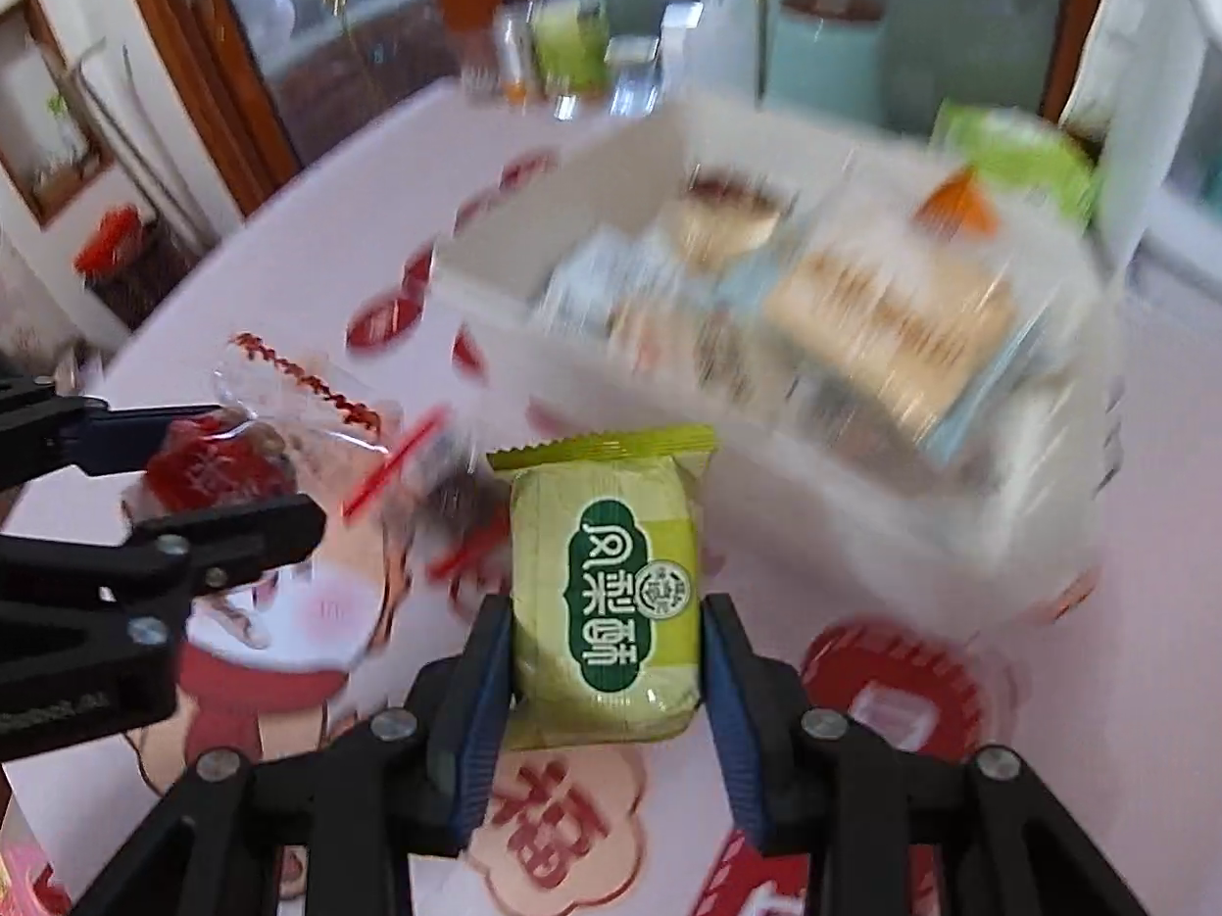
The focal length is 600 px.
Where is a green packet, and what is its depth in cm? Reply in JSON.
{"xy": [606, 600], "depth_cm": 11.1}
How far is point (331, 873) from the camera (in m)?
0.048
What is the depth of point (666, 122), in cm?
36.9
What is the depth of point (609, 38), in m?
0.497
